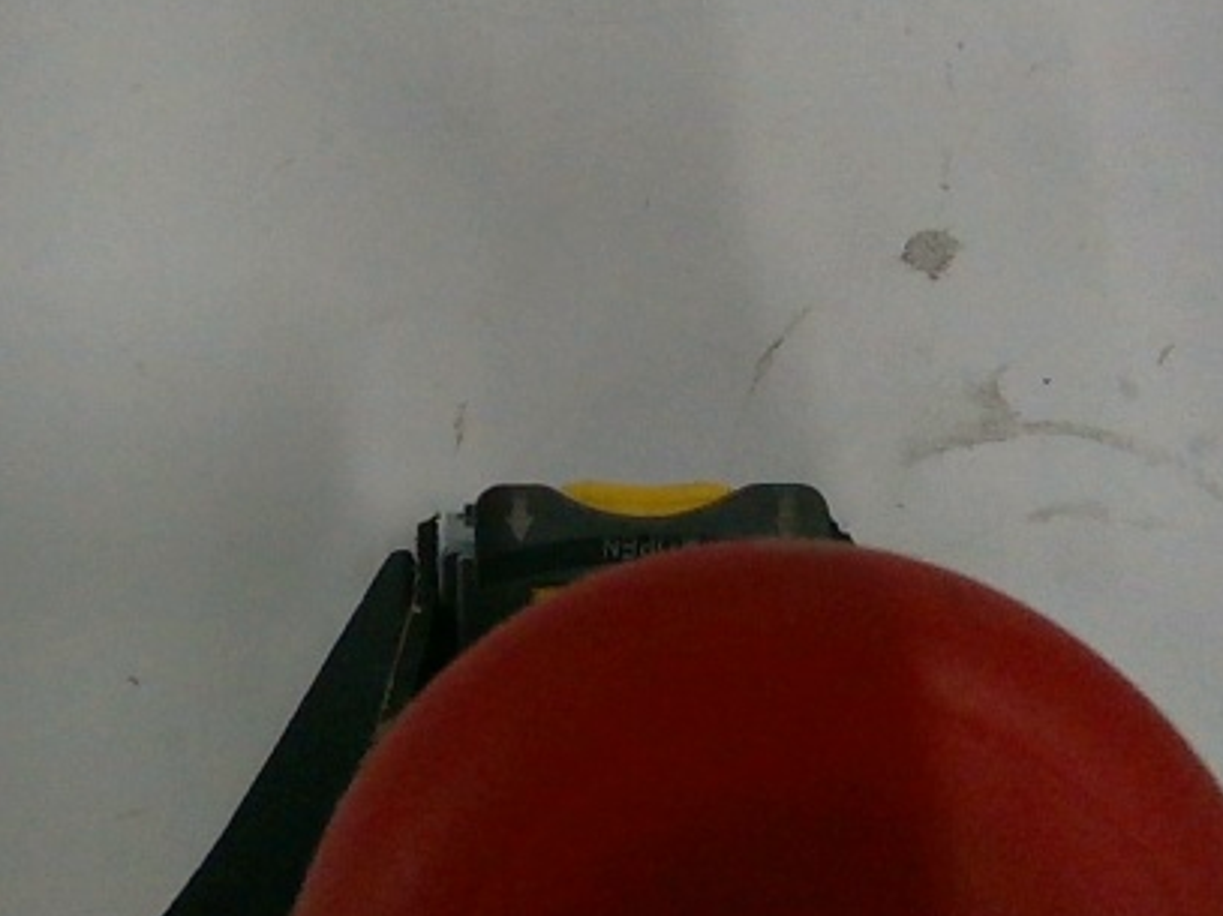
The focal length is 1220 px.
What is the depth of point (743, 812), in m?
0.056
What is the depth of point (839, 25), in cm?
12.4
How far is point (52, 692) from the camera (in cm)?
11.1
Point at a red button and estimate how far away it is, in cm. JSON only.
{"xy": [779, 812], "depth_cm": 5.6}
